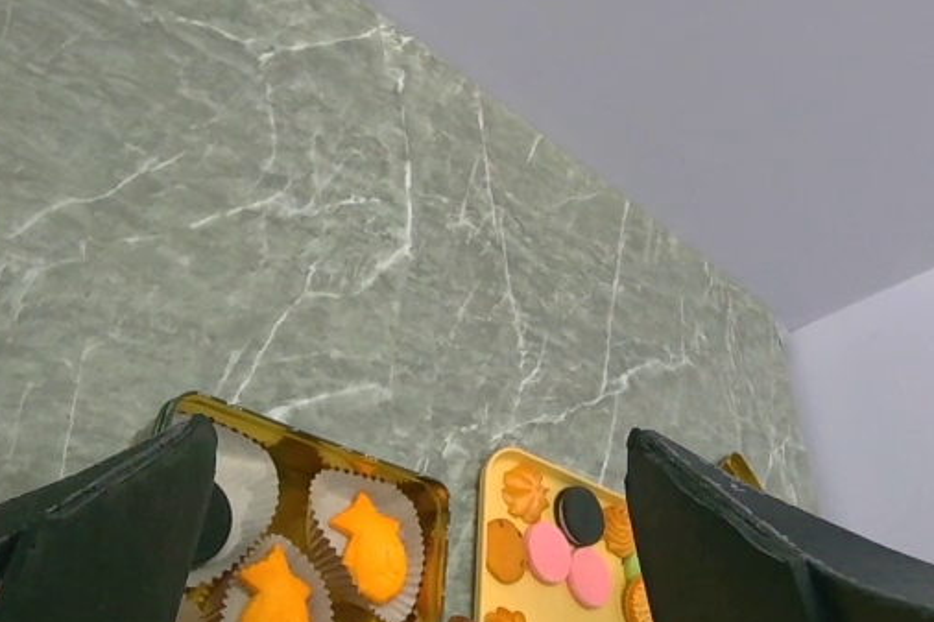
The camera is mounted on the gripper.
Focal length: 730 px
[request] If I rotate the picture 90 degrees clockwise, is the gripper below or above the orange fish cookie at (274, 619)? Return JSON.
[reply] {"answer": "below"}
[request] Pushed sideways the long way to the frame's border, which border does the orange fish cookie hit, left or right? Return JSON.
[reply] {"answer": "right"}
